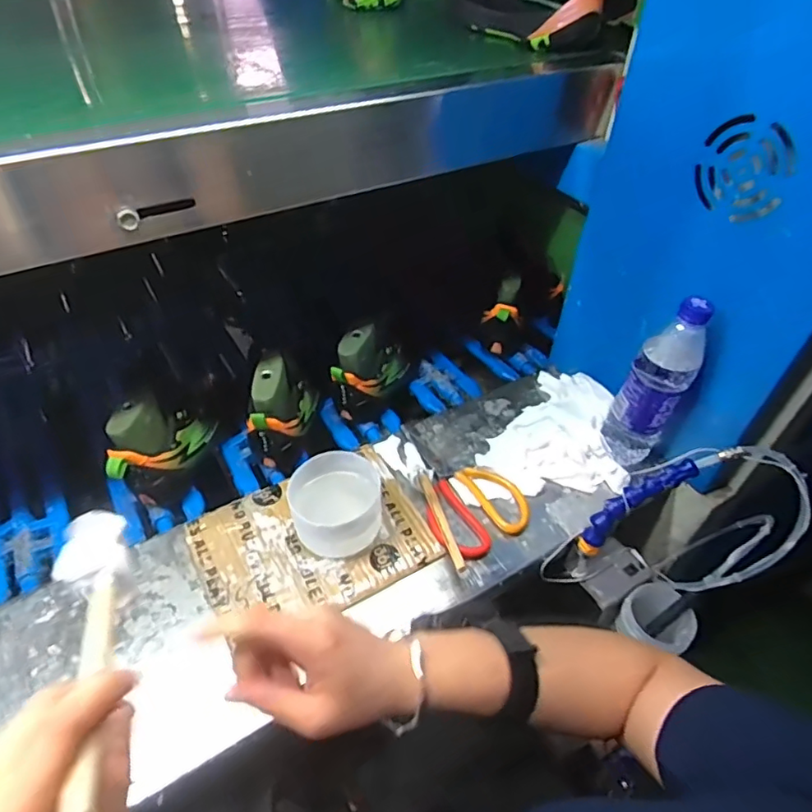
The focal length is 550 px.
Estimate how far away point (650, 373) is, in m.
0.62
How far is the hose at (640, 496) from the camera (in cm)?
58.6
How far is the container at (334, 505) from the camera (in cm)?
58.2
